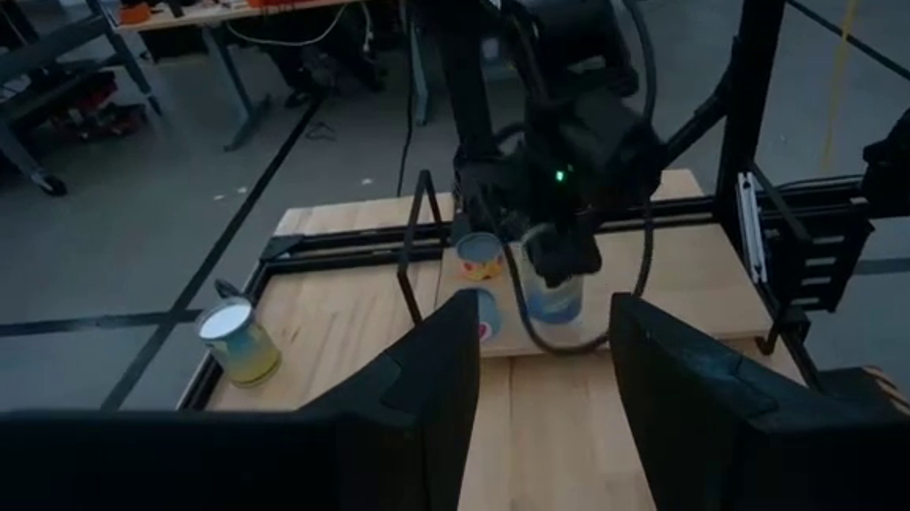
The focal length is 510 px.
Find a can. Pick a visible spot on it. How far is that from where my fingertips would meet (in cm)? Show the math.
Where the fingertips would meet: at (555, 321), depth: about 11.0 cm
Can: at (232, 335), depth: about 60.6 cm
Forward = object depth - fingertip depth = 60.6 - 11.0 = 49.6 cm
Right of the fingertips: about -33.9 cm
Down from the fingertips: about 10.4 cm
Distance = sqrt(forward^2 + right^2 + down^2) = sqrt(49.6^2 + (-33.9)^2 + 10.4^2) = 61.0 cm
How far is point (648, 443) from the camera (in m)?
0.09
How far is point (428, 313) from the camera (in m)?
0.72
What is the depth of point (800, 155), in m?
2.44
